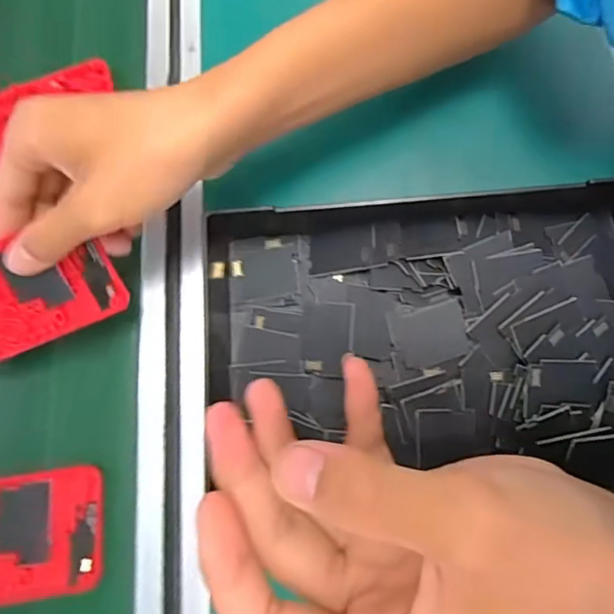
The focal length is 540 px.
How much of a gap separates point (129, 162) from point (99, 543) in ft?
0.696

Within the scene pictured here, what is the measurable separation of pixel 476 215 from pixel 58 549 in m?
0.300

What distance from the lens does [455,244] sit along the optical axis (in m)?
0.303

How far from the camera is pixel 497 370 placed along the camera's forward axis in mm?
297

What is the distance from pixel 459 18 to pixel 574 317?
0.591 ft

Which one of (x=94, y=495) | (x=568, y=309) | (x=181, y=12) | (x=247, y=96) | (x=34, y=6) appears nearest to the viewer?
(x=247, y=96)

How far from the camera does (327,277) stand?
32.2 centimetres

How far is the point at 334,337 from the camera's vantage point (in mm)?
315

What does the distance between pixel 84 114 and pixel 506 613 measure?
0.263 m

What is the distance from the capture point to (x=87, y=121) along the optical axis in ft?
0.835

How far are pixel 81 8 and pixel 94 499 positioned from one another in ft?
1.332

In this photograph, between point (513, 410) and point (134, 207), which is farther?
point (513, 410)

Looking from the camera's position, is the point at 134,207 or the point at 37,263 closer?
the point at 134,207

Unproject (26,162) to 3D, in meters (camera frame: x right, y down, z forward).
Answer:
(-0.136, -0.073, 0.268)

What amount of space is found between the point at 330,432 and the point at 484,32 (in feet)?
0.800

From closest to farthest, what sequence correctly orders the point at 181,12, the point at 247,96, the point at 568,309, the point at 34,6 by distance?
the point at 247,96 → the point at 568,309 → the point at 181,12 → the point at 34,6

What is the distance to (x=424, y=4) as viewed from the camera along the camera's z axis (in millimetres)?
268

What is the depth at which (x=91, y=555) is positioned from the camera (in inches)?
12.88

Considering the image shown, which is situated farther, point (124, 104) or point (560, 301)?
point (560, 301)

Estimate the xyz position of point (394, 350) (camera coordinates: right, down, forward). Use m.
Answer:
(0.051, 0.023, 0.306)

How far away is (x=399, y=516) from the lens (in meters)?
0.165

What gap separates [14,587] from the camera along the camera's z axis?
1.074 feet

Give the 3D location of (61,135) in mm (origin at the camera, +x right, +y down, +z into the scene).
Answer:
(-115, -82, 255)
